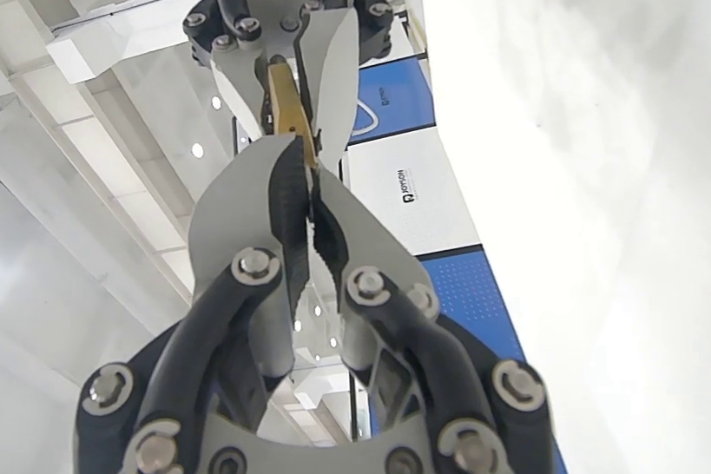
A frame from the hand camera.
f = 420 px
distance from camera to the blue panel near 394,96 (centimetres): 425.5
